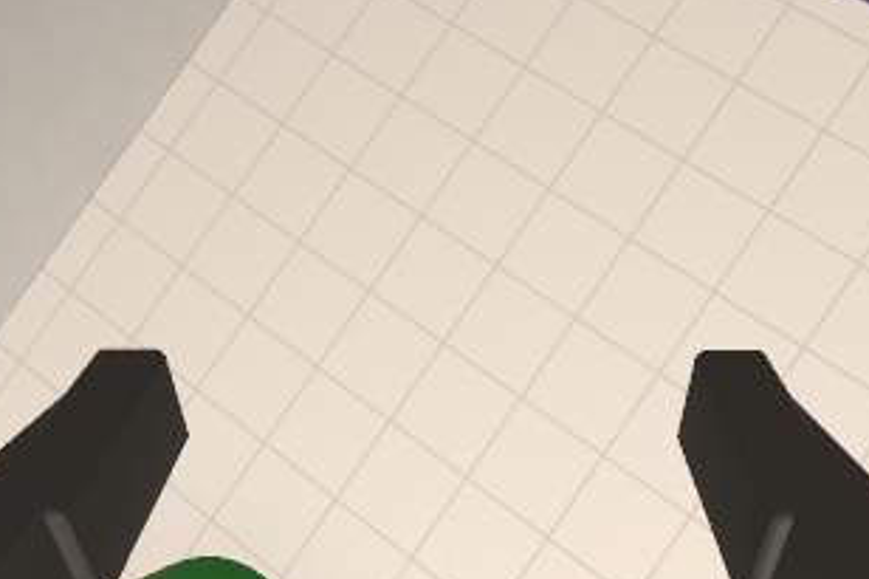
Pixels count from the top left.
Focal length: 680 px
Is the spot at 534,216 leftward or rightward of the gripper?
right
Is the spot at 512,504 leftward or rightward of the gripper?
right
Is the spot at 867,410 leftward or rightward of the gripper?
right
